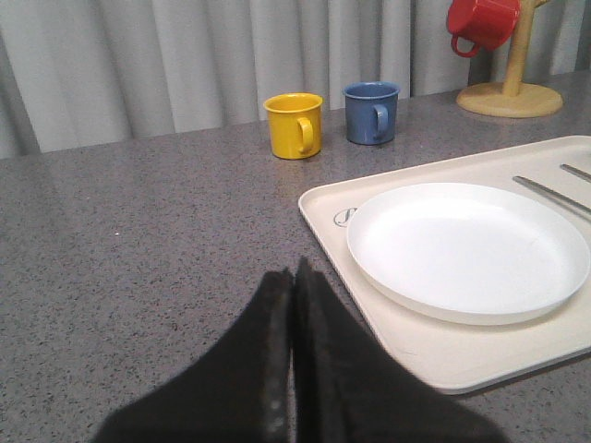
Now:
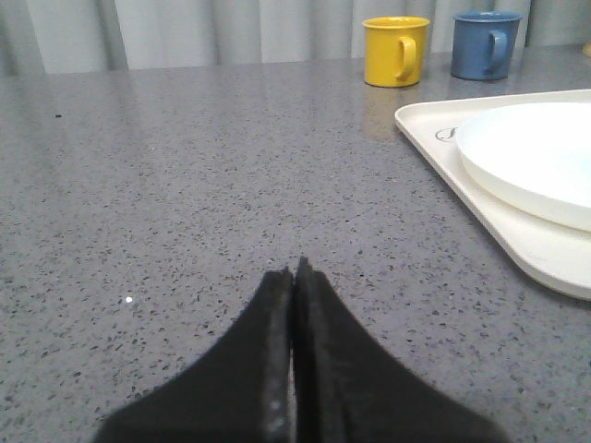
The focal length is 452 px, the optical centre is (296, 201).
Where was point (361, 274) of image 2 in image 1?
hidden
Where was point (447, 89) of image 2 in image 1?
[344, 159]
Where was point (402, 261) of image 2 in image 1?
hidden
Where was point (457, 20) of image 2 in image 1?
[346, 96]
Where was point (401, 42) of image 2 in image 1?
[299, 124]
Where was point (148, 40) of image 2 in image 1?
[57, 122]
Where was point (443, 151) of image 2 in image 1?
[340, 240]
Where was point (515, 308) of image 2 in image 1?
hidden
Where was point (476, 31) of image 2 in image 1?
[363, 106]
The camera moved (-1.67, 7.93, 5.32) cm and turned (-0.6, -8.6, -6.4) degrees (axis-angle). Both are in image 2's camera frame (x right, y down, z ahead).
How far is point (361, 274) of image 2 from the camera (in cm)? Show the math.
Match in image 1: hidden, so can't triangulate
Depth ≈ 23.1 cm
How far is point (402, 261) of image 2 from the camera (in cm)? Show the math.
Match in image 1: hidden, so can't triangulate
Depth ≈ 23.9 cm
